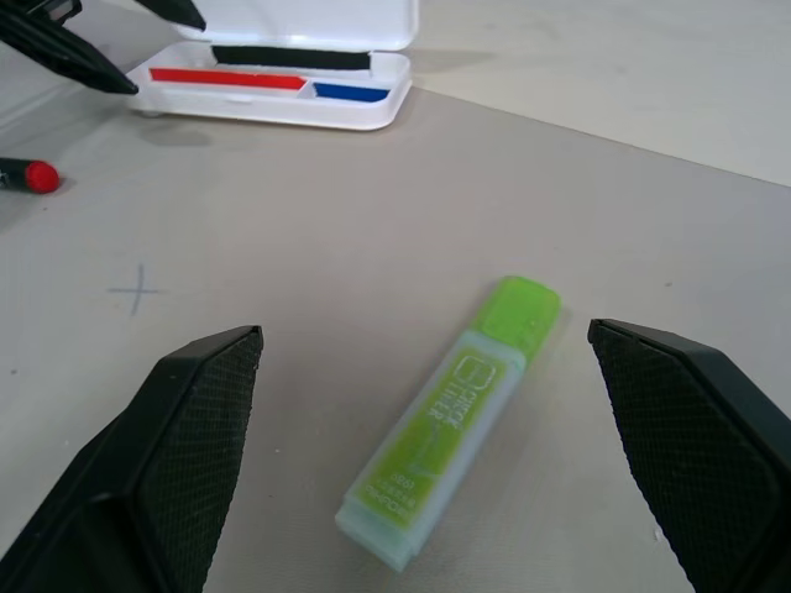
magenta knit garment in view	N.
